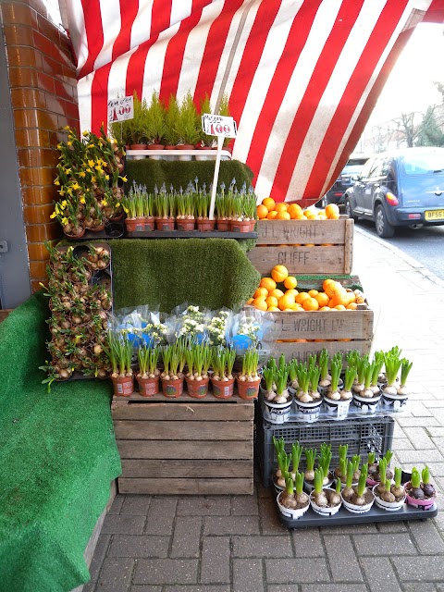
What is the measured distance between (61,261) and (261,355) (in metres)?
1.33

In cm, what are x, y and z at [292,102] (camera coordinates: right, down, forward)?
(62, -170, 429)

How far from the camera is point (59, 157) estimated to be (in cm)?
331

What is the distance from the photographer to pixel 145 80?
405 centimetres

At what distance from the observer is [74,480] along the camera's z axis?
2.10m

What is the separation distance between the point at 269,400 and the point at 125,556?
1.11 m

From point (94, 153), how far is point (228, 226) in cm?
97

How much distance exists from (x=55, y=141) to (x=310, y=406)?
241cm

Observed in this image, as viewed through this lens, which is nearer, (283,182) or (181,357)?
(181,357)

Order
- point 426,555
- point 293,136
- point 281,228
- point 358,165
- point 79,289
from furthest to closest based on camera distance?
point 358,165, point 293,136, point 281,228, point 79,289, point 426,555

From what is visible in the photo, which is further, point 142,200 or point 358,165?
point 358,165

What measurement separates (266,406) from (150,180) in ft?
5.65

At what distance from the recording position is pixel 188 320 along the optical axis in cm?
285

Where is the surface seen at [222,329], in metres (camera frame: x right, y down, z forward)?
(0.00, 0.20, 2.86)

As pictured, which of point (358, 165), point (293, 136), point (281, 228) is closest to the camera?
point (281, 228)

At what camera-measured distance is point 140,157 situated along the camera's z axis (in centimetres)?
342

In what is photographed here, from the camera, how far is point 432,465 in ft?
10.3

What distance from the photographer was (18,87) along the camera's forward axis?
9.86 ft

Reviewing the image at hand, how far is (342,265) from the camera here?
12.6 feet

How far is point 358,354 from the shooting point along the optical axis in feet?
10.4

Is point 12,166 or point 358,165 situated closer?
point 12,166

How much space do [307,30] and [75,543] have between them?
376cm

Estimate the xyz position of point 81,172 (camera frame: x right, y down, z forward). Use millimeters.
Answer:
(-883, -778, 3080)
